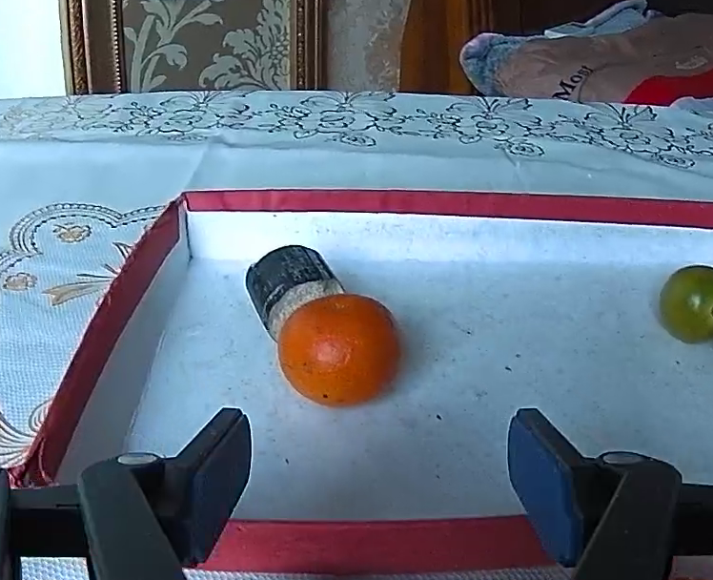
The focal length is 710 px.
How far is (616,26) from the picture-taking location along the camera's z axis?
1397 mm

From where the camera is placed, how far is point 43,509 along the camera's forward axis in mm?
89

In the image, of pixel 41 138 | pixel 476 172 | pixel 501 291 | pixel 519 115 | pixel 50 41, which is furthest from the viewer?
pixel 50 41

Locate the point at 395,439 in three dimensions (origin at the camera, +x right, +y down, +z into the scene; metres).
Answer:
(0.013, 0.051, 0.243)

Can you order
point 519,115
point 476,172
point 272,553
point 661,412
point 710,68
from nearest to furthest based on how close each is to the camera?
point 272,553 < point 661,412 < point 476,172 < point 519,115 < point 710,68

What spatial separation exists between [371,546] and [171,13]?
2.821ft

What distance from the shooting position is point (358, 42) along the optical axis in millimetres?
1194

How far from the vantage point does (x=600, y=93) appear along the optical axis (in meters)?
1.016

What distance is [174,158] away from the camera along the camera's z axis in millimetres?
459

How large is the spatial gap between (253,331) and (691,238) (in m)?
0.228

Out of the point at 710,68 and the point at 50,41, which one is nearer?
the point at 50,41

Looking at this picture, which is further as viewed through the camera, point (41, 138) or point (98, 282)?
point (41, 138)

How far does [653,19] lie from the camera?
4.775 ft

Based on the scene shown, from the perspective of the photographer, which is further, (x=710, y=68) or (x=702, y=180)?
(x=710, y=68)

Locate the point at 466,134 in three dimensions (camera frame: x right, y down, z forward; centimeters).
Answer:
(8.3, -11.8, 53.0)

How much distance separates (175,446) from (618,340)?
185 millimetres

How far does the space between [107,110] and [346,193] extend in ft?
1.069

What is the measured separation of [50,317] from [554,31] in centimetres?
126.6

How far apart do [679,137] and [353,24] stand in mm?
748

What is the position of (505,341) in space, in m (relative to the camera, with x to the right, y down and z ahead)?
(0.062, 0.021, 0.292)

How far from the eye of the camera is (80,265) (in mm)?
343

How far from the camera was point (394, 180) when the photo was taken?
17.29 inches

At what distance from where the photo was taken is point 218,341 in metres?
0.288
